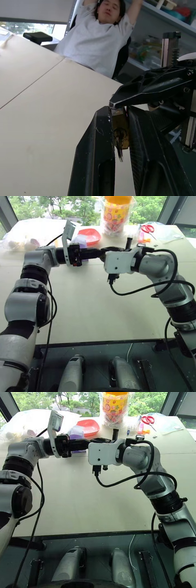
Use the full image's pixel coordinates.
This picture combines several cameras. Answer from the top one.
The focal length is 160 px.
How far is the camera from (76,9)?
45.24 inches

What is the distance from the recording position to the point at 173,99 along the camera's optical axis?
0.14 meters

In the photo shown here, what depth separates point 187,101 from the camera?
0.13 metres

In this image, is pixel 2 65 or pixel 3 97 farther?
pixel 2 65

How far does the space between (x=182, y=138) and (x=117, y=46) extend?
3.082 ft

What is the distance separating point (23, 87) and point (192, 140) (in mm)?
394

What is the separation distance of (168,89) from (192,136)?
0.06 m

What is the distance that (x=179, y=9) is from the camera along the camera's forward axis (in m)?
1.29

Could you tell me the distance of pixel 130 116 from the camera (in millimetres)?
82

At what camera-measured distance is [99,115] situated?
8.3 cm

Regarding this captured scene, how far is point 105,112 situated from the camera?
0.09 metres

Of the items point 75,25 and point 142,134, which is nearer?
point 142,134

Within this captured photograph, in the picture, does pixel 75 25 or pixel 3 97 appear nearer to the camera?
pixel 3 97

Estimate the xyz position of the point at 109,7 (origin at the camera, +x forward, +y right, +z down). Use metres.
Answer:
(0.938, 0.066, -0.533)

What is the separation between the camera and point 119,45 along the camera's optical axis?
1013 mm

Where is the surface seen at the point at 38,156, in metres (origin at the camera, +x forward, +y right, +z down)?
(0.266, -0.097, 0.096)
